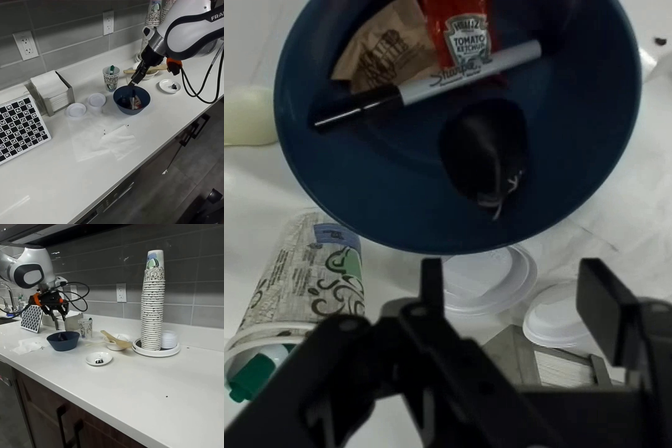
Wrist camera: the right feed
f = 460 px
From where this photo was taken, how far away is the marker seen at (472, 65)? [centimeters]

24.9cm.

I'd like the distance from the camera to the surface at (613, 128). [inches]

9.2in.

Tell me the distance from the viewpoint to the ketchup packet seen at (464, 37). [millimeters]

245mm.

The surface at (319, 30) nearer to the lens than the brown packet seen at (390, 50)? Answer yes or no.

Yes.

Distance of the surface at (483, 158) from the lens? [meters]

0.276m.

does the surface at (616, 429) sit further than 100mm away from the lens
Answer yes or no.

No.

